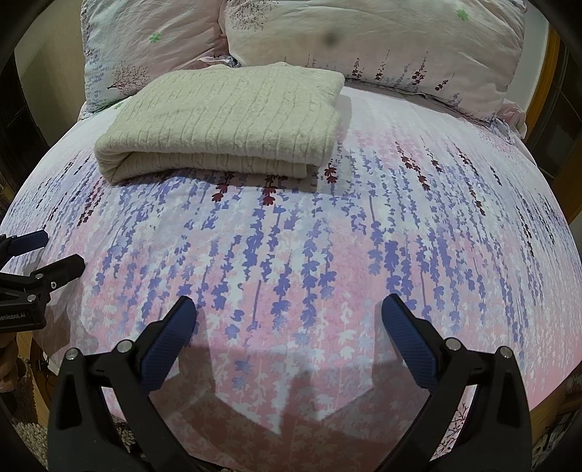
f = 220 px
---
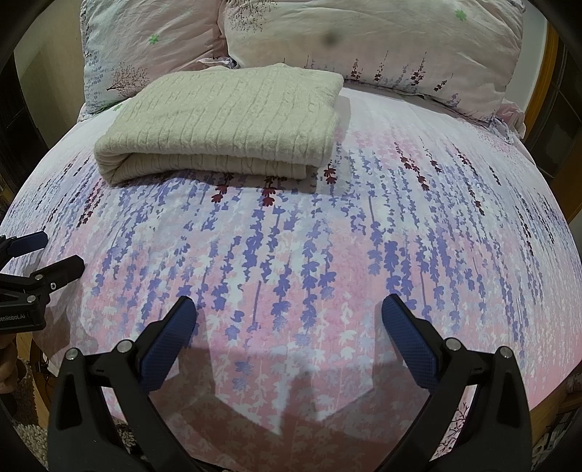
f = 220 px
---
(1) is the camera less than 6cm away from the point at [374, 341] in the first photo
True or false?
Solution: false
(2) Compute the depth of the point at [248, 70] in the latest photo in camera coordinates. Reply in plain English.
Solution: Roughly 18.2cm from the viewpoint.
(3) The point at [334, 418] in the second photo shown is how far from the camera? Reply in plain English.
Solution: The depth is 7.5cm.
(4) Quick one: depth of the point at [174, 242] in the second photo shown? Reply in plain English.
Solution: 12.1cm or so.
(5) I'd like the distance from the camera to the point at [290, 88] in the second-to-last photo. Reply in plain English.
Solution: 15.7cm, roughly.
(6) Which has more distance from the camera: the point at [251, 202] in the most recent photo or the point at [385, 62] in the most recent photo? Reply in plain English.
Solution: The point at [385, 62] in the most recent photo sits farther back.
